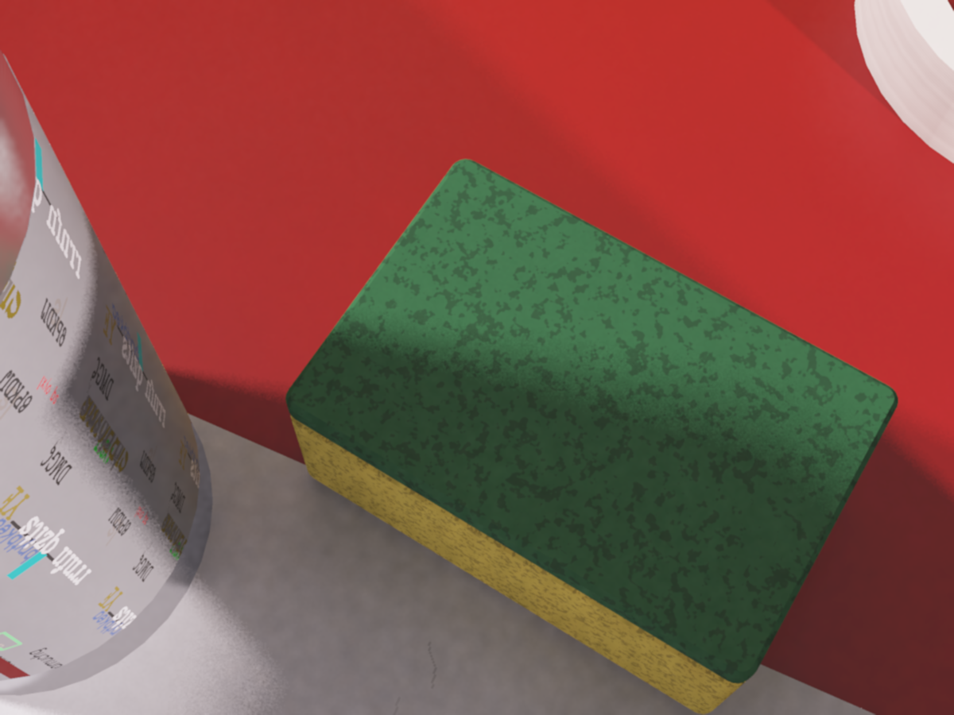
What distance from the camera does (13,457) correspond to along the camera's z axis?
16.6 cm

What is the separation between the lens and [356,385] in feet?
0.754

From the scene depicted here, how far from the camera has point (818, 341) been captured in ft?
0.915

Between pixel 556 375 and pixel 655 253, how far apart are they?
6.5 cm

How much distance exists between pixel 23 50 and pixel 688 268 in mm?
157

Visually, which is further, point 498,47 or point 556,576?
point 498,47

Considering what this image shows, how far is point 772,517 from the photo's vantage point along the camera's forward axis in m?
0.222

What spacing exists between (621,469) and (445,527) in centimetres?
3.4

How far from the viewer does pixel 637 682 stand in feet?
0.819

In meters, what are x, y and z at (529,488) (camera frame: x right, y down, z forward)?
(0.009, 0.022, 0.223)

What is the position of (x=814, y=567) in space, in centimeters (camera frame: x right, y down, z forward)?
(6.5, 4.1, 26.0)

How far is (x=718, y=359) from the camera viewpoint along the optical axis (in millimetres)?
233

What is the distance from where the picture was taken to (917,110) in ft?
0.966

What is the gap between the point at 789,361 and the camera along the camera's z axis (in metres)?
0.233

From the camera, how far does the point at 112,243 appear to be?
285 mm

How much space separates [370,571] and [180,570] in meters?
0.036

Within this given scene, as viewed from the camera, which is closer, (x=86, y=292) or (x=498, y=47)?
(x=86, y=292)

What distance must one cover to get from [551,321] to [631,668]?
66 mm

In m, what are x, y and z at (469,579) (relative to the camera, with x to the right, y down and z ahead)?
(-0.001, 0.042, 0.257)

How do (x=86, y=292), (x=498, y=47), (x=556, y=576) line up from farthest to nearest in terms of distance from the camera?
(x=498, y=47)
(x=556, y=576)
(x=86, y=292)

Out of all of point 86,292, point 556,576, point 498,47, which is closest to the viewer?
point 86,292

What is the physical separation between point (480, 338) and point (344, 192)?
7.2cm
